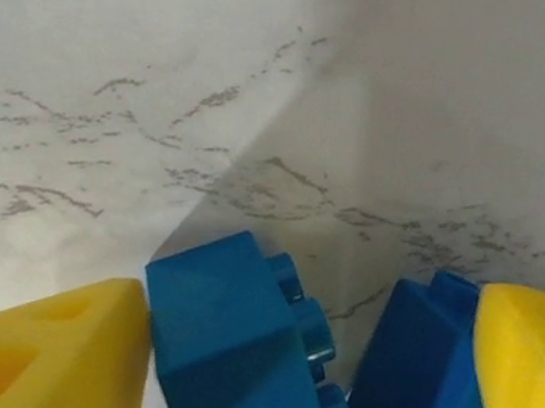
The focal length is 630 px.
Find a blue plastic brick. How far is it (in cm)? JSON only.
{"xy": [244, 345], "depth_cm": 8.2}
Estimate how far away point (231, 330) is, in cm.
8.4
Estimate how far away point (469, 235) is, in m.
0.124
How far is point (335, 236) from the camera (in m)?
0.116
